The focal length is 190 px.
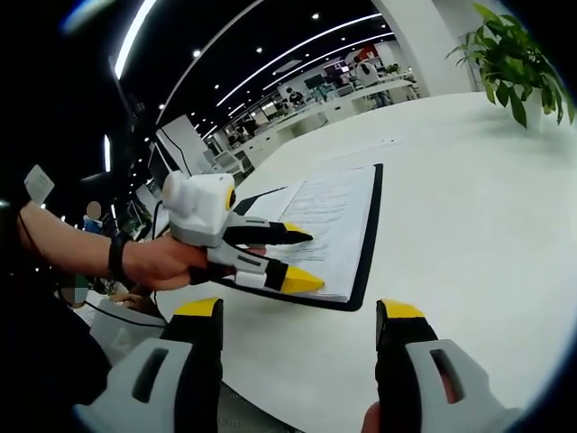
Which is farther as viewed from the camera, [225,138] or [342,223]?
[225,138]

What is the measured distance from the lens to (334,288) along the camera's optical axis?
20.1 cm

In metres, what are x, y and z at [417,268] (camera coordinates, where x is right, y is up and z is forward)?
(0.134, -0.052, 0.174)

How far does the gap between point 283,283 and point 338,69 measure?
5394 millimetres

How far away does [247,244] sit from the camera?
269 mm

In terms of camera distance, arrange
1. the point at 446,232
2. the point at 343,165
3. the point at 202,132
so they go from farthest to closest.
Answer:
the point at 202,132 → the point at 343,165 → the point at 446,232

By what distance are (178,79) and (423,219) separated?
4213 millimetres

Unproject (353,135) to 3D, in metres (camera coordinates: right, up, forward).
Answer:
(0.215, 0.315, 0.633)

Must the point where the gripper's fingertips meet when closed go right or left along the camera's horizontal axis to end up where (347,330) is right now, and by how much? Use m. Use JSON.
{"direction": "right", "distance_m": 0.048}

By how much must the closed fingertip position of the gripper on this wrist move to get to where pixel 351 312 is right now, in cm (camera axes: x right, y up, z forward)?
(5.5, -3.5, 5.4)

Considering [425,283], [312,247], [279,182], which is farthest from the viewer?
[279,182]

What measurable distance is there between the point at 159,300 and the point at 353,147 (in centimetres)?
75.1

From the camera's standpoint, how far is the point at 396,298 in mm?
164

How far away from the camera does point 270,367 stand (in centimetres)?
16.5

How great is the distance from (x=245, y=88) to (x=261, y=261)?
616.6 cm

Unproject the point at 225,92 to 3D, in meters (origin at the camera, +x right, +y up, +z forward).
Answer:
(-2.000, 3.689, 4.311)

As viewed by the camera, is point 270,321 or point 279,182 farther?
point 279,182

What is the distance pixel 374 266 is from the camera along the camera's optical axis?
0.683ft

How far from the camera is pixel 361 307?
0.178m

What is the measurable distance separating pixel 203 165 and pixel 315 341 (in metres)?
4.722

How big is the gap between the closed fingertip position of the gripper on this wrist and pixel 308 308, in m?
0.095

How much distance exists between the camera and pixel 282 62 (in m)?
4.375

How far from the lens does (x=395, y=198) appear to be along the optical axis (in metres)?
0.277

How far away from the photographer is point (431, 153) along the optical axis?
12.23 inches

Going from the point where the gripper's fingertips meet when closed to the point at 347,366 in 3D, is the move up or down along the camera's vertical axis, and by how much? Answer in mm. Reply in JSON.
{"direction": "down", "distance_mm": 73}

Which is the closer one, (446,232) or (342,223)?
(446,232)

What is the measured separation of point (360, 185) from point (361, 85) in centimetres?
465.2
